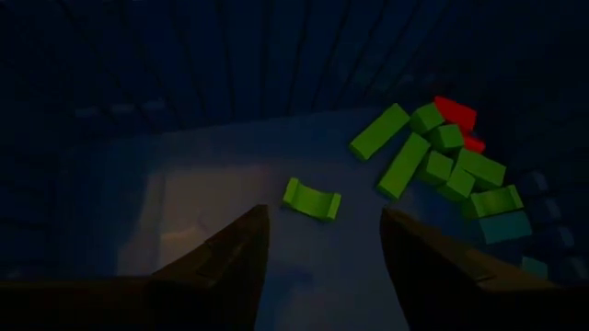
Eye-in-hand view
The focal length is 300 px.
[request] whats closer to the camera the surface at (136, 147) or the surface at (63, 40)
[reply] The surface at (63, 40)
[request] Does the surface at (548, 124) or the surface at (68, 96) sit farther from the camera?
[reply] The surface at (548, 124)
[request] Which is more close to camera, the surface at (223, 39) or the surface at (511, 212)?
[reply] The surface at (223, 39)
